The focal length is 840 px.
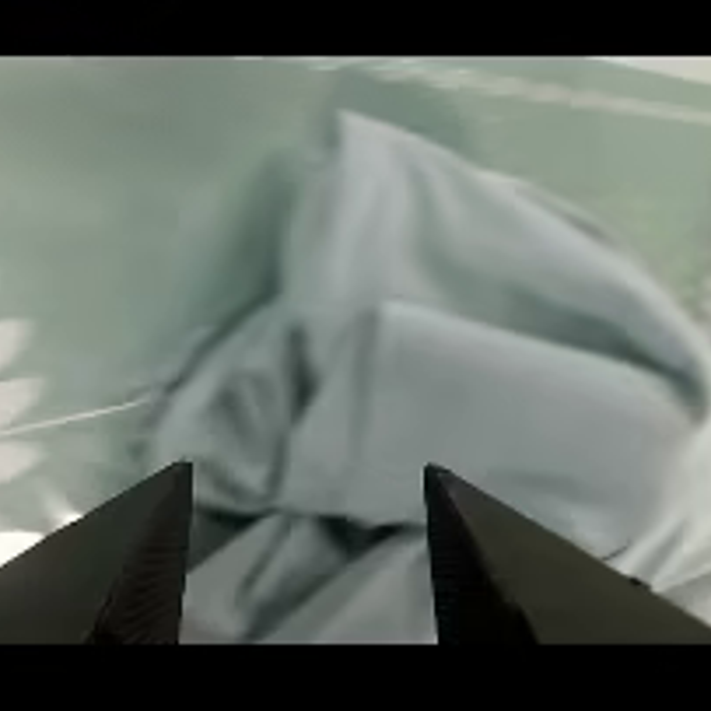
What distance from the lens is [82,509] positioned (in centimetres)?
27.0

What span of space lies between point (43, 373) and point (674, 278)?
435 mm

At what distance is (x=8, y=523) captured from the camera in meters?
0.25

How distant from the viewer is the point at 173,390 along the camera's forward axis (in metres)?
0.29

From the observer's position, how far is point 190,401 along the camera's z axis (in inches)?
11.52

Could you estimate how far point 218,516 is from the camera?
1.023 ft

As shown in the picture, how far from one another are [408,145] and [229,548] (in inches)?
6.83

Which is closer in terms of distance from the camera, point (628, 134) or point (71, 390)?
point (71, 390)

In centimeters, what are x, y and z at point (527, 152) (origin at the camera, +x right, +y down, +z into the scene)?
(8.0, -9.5, 39.8)

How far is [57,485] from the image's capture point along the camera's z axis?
0.857 ft

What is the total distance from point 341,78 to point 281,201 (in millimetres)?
50

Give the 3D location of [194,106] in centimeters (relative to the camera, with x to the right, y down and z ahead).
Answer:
(-5.1, -7.9, 26.5)

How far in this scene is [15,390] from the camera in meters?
0.24

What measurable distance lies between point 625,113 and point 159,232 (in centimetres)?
28.8

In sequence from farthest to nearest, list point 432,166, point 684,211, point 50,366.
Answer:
point 684,211, point 432,166, point 50,366

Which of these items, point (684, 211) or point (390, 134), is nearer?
point (390, 134)

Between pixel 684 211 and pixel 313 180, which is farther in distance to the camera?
pixel 684 211

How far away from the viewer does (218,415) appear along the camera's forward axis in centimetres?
30.4

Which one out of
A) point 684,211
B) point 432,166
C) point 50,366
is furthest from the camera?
point 684,211

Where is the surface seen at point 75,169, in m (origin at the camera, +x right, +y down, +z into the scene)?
(-0.081, -0.054, 0.242)

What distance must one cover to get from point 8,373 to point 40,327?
0.053 ft

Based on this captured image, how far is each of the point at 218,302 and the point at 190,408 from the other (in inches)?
1.50

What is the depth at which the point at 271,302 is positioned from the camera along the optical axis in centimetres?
30.9
